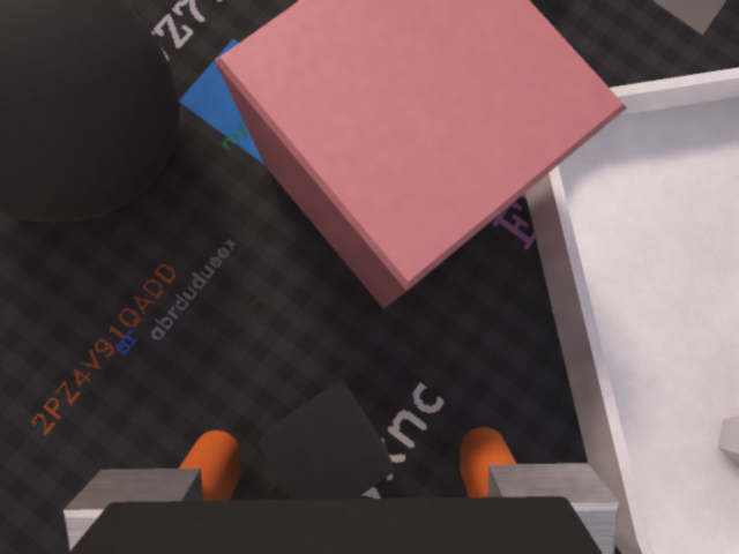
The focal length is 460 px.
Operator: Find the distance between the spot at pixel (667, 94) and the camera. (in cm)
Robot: Around 15.3 centimetres.
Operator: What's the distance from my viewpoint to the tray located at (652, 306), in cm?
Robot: Around 15.6 centimetres.
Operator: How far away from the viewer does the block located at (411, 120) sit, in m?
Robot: Around 0.096 metres.
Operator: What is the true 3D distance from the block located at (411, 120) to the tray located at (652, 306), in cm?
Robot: Around 11.3 centimetres.
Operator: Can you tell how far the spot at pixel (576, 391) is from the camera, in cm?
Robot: Around 15.0 centimetres.
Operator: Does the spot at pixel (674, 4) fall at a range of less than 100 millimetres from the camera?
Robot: No.
